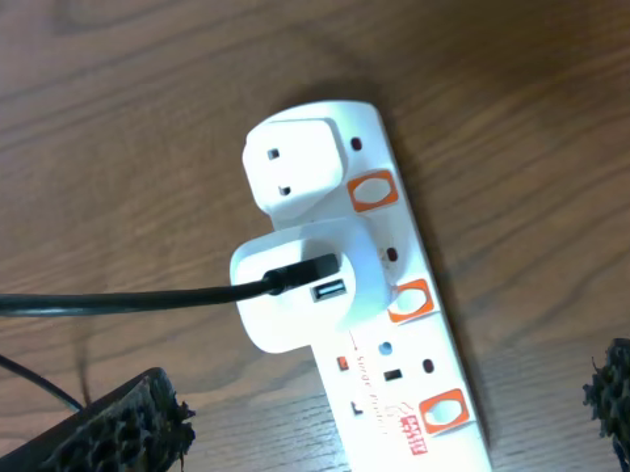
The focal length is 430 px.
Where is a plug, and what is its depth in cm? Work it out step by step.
Location: (293, 164)
Endpoints: (248, 179), (340, 152)
Span in pixels = sqrt((340 - 248)^2 + (179 - 152)^2) = 96 px
Physical span ≈ 4.8 cm
Depth = focal length * physical span / span in pixels = 430 * 4.8 / 96 = 21.5 cm
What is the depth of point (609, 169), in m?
0.205
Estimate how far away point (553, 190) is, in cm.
21.0
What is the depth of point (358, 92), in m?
0.227
